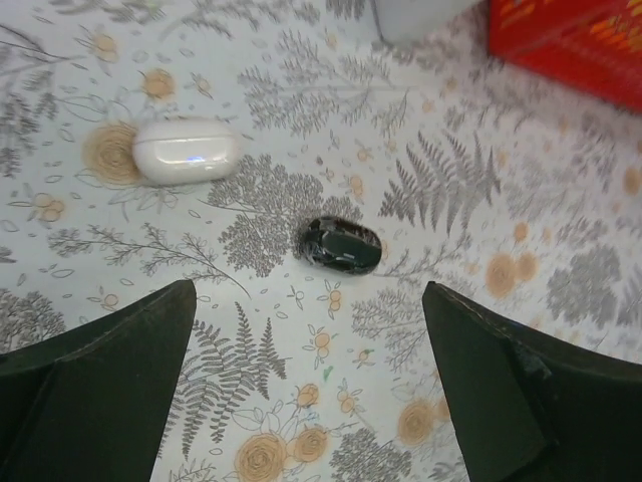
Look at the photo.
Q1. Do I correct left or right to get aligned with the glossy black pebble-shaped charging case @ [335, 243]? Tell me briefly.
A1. Easy: right.

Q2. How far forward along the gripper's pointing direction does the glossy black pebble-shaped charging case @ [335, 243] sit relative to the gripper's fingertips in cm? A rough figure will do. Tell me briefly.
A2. Looks like 10cm.

